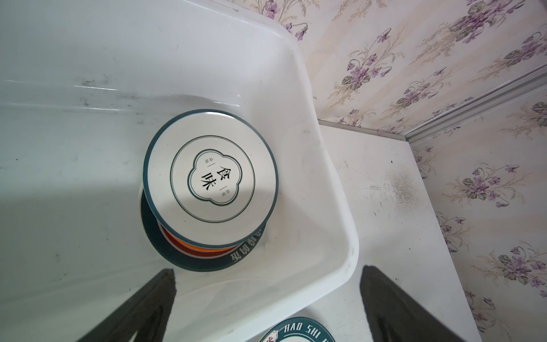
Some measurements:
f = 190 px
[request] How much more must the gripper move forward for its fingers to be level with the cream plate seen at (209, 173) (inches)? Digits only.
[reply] 6.8
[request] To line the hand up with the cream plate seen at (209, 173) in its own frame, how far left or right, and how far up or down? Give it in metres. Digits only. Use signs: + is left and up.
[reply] [0.084, -0.039]
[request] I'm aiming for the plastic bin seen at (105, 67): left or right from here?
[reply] left
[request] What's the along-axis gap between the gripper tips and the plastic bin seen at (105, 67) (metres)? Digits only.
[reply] 0.210
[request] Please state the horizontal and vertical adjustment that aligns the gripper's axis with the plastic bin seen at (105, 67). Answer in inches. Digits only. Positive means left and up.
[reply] [8.3, 3.4]
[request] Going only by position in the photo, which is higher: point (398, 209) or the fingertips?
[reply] point (398, 209)
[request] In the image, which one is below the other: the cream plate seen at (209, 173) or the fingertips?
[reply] the fingertips
